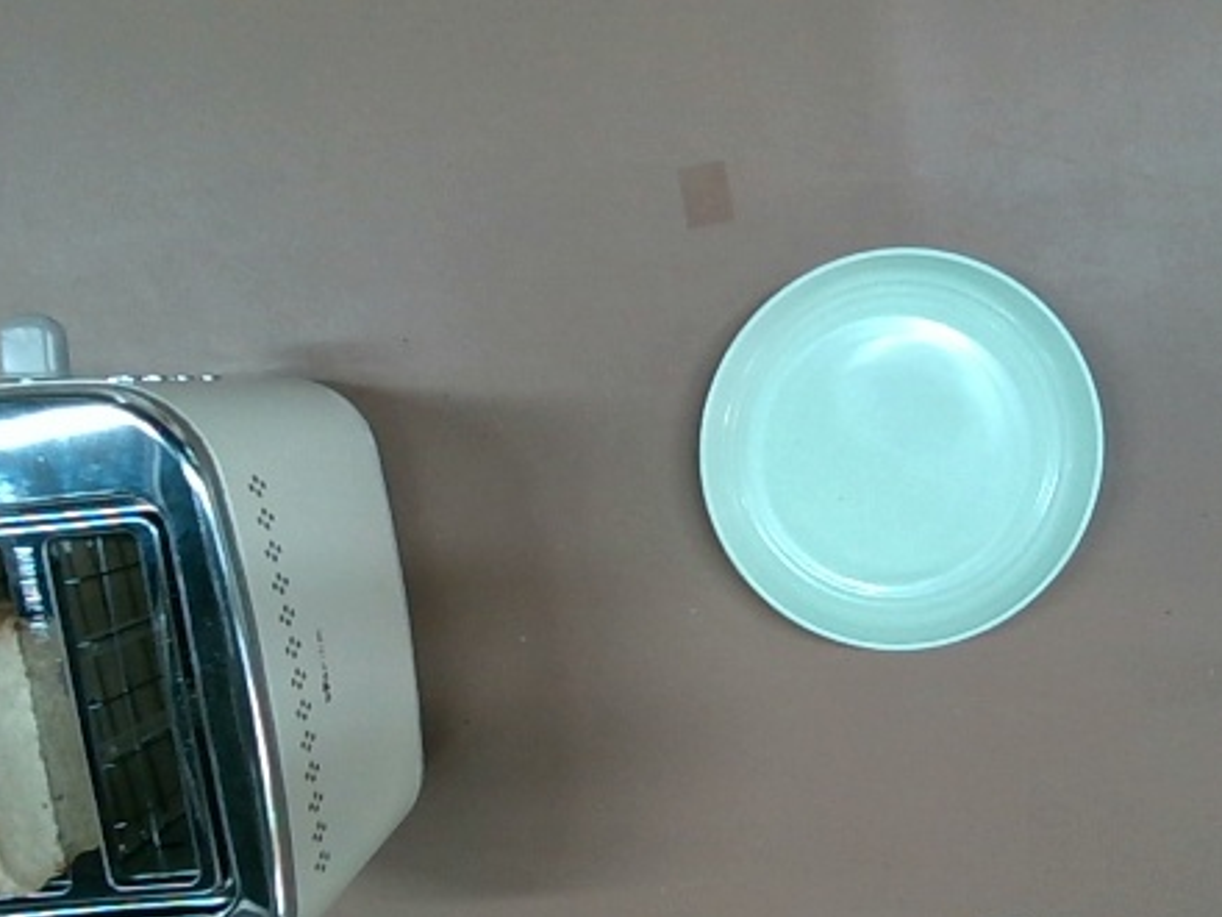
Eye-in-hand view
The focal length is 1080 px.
Trimming one side off the image so that the toaster seen at (184, 529) stays in, which side goes, the right or left? Answer: right
Taking x to grow rightward, would the offset dx = x_object - x_centre for the round pale mint-green plate seen at (901, 426) be positive or negative? Answer: positive
If the round pale mint-green plate seen at (901, 426) were slid sideways to the nearer side edge of the photo, which edge would it reach, right or left? Answer: right
